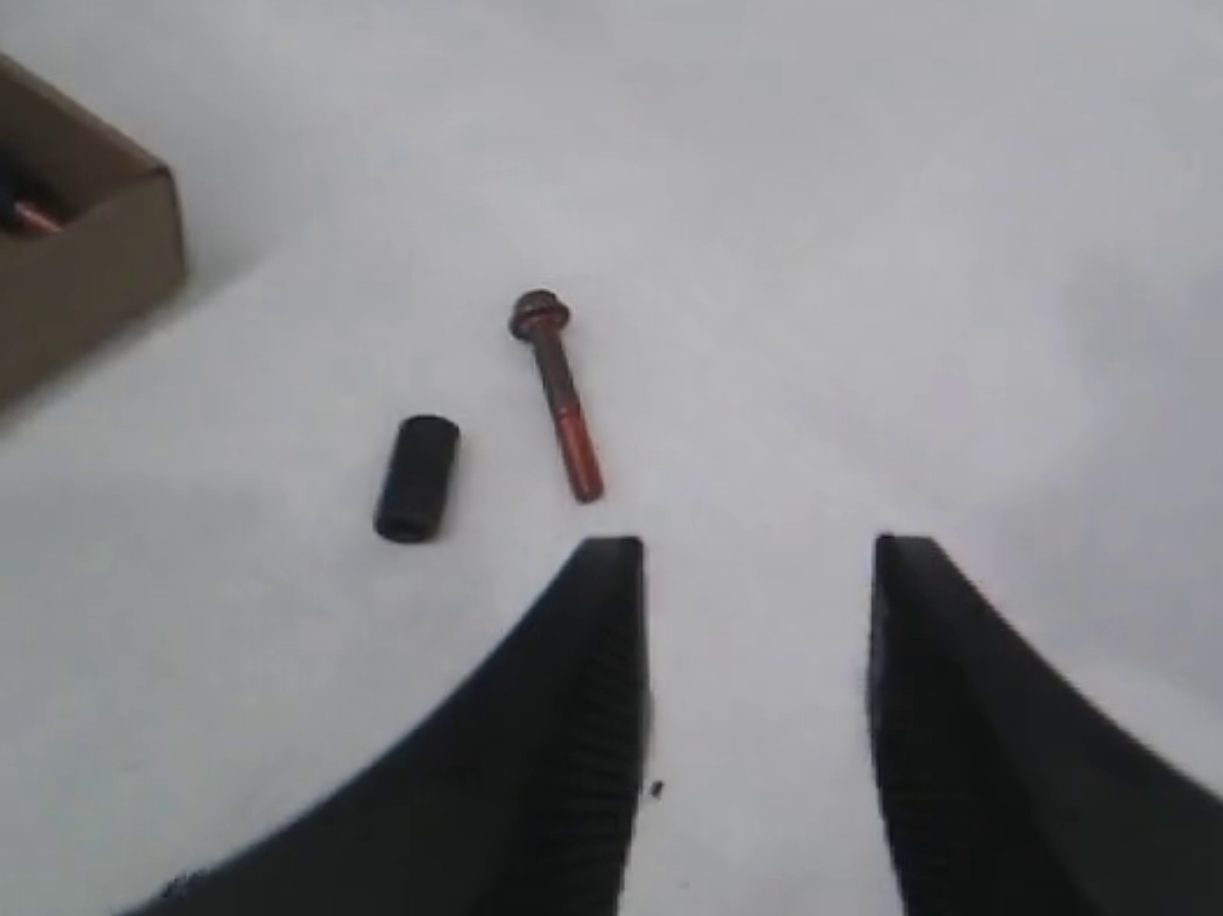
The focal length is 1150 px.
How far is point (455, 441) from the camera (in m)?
0.325
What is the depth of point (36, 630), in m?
0.275
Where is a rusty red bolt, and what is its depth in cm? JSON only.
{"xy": [555, 395], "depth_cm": 33.8}
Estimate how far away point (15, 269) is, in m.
0.296
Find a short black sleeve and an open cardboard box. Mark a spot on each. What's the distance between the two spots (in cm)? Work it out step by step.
Short black sleeve: at (415, 478), depth ≈ 31.2 cm
Open cardboard box: at (82, 252), depth ≈ 31.1 cm
Offset in the image plane ≈ 10.7 cm
Depth offset = 31.2 - 31.1 = 0.1 cm
Straight-line distance = √(offset in the image plane² + depth offset²) = √(10.7² + 0.1²) = 10.7 cm
